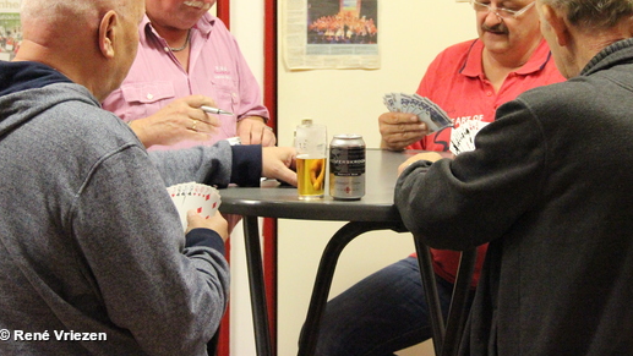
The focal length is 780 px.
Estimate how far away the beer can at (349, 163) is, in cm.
169.9
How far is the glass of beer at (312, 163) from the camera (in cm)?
174.2
